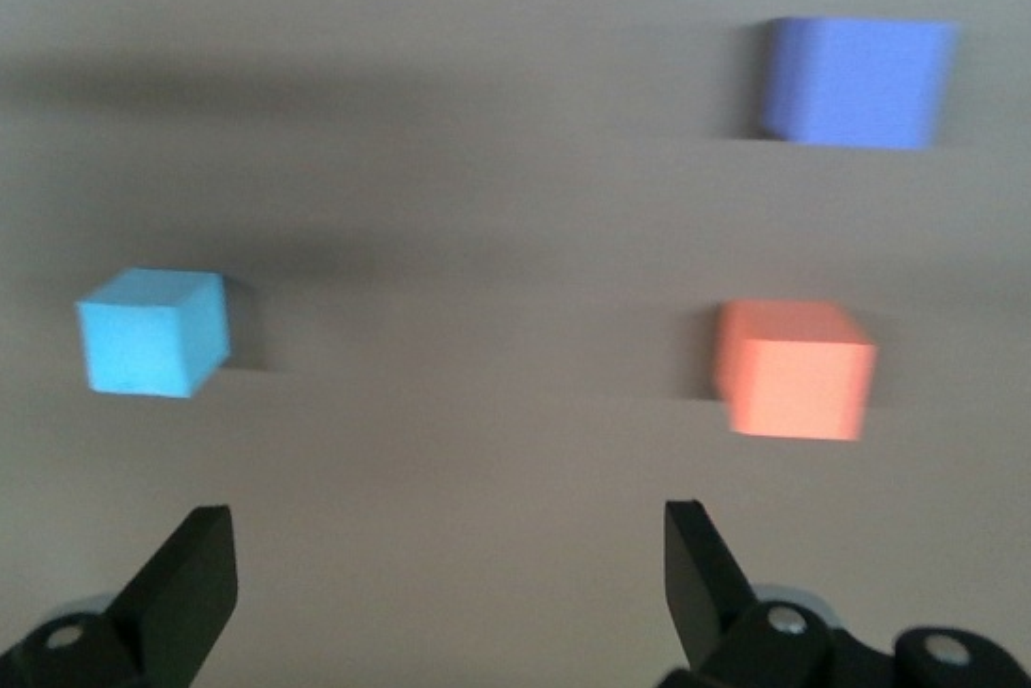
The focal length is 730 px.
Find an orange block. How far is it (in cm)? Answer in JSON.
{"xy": [792, 359], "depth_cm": 39.6}
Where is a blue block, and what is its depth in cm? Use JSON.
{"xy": [157, 330], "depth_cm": 42.7}
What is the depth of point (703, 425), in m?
0.481
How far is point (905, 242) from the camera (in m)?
0.429
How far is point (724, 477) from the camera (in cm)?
49.3
